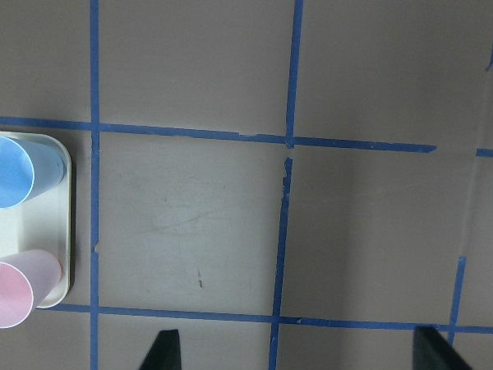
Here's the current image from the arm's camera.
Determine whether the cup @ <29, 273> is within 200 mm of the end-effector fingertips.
no

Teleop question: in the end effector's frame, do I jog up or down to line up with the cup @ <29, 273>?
down

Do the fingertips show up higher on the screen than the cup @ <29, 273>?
no

